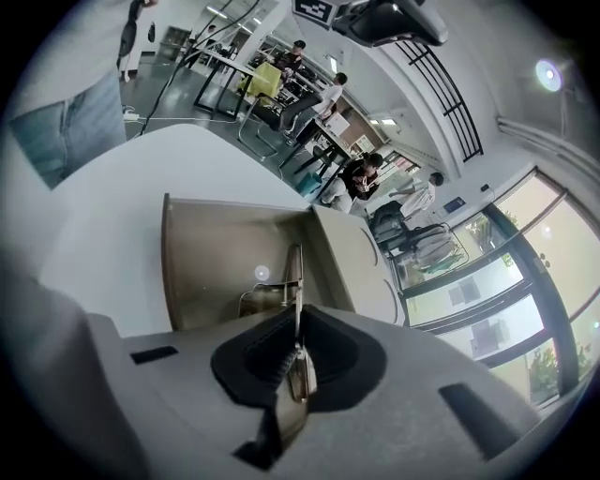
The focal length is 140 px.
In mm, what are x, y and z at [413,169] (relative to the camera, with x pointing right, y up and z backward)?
(4258, 2502, -4228)

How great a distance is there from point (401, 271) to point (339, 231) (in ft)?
11.914

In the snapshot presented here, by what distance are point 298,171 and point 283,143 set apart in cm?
84.6

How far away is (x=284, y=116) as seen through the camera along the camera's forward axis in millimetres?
1256

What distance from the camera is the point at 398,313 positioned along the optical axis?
0.216m

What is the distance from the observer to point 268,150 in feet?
6.199

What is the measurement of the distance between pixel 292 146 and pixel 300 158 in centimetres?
34.2

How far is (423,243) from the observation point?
7.135ft

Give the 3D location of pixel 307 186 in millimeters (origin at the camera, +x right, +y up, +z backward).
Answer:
(83, 631, -1754)

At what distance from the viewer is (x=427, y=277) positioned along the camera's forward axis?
222.4 centimetres

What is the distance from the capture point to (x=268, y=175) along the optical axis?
22.9 centimetres

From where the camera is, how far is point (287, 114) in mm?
1292

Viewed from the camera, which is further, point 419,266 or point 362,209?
point 362,209

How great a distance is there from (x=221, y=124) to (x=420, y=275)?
4.404m

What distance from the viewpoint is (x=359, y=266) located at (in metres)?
0.195

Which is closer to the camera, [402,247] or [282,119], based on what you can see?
[282,119]

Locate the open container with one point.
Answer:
(202, 252)

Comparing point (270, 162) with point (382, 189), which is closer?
point (270, 162)
